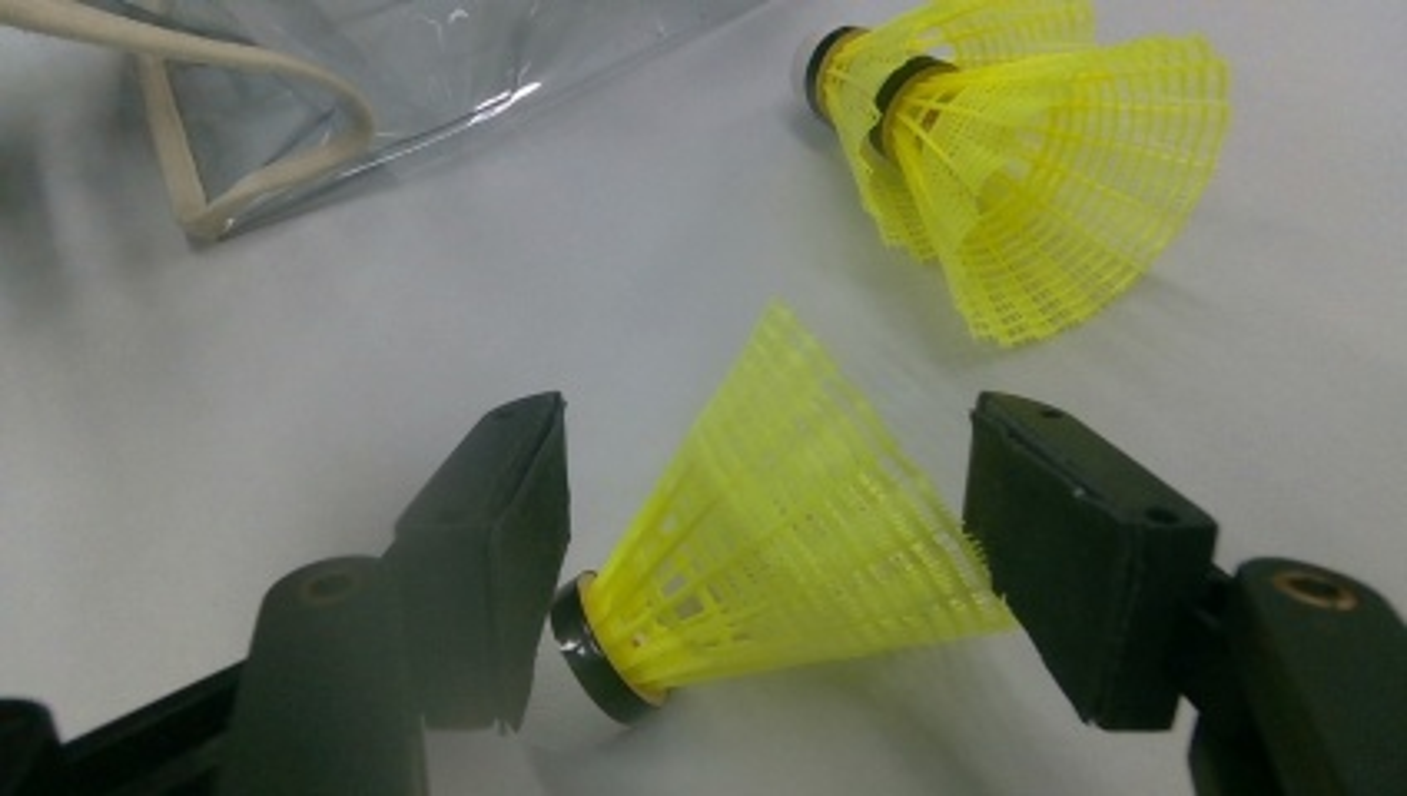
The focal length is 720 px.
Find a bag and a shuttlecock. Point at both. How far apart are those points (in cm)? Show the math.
Bag: pixel (247, 58), depth ≈ 19.0 cm
Shuttlecock: pixel (1033, 157), depth ≈ 17.4 cm
Gap in the image plane ≈ 20.4 cm
Depth gap = 19.0 − 17.4 = 1.6 cm
Distance = √(gap in the image plane² + depth gap²) = √(20.4² + 1.6²) = 20.5 cm
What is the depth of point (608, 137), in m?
0.230
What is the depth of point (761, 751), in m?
0.127
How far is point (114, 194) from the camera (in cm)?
25.3
